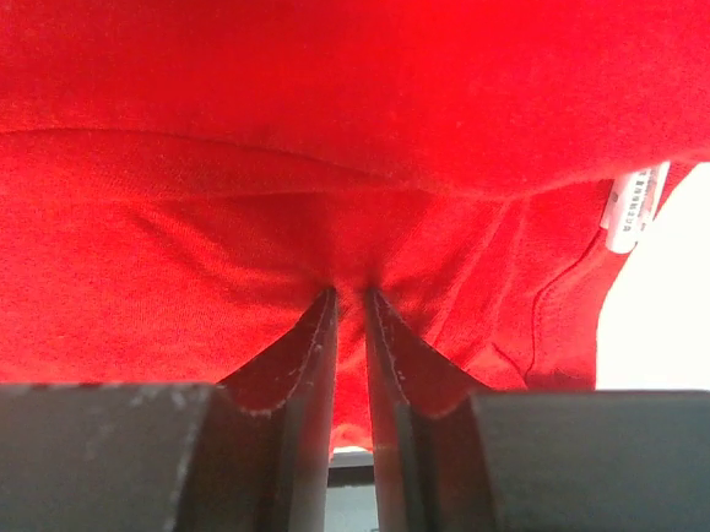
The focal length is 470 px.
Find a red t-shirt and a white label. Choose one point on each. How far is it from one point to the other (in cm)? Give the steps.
Red t-shirt: pixel (330, 65), depth ≈ 9.4 cm
White label: pixel (633, 207), depth ≈ 11.3 cm
Difference in the image plane ≈ 7.7 cm
Depth difference = 11.3 - 9.4 = 1.9 cm
Straight-line distance = √(difference in the image plane² + depth difference²) = √(7.7² + 1.9²) = 7.9 cm
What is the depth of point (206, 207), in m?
0.118
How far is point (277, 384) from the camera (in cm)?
7.6
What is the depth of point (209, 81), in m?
0.095
